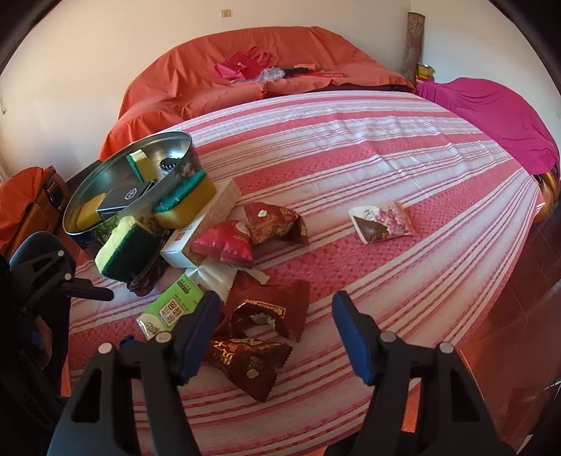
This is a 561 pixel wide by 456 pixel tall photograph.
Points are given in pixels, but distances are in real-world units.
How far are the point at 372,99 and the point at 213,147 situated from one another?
0.584 meters

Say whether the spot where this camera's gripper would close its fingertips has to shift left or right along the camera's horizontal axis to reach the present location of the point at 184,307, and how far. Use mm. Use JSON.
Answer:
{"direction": "left", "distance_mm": 77}

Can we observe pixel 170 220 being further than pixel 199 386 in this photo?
Yes

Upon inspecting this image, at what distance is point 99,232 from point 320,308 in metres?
0.259

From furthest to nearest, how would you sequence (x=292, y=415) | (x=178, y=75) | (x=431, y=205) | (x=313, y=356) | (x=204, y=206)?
(x=178, y=75), (x=431, y=205), (x=204, y=206), (x=313, y=356), (x=292, y=415)

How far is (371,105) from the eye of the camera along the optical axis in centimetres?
52.7

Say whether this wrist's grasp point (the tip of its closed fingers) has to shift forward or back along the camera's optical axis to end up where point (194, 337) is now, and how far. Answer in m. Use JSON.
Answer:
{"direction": "back", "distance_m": 0.054}

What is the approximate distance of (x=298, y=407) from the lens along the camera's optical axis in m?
0.129

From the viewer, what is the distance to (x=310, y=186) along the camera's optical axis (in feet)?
0.942

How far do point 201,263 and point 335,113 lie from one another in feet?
1.634

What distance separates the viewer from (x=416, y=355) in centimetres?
6.0

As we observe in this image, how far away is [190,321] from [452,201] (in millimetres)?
370

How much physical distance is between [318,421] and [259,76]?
150.6 centimetres

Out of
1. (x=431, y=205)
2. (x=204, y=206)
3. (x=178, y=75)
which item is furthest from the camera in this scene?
(x=178, y=75)

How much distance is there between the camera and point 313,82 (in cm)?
102.2

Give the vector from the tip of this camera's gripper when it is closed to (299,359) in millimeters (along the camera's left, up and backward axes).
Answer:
(-20, -59, -26)

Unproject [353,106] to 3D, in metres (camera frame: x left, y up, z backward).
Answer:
(-0.235, 0.402, -0.516)

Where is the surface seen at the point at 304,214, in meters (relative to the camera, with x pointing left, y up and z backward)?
(-0.036, 0.031, -0.254)

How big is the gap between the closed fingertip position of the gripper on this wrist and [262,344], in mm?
39

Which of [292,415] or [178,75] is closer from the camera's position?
[292,415]

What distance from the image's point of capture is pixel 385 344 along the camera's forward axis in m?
0.067

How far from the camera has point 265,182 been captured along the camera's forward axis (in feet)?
0.984

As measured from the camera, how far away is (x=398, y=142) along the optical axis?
360mm

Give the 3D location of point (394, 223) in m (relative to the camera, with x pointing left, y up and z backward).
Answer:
(-0.133, 0.020, -0.210)

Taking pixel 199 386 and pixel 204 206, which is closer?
pixel 199 386

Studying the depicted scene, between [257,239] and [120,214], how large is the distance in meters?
0.162

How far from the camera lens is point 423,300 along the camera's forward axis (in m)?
0.170
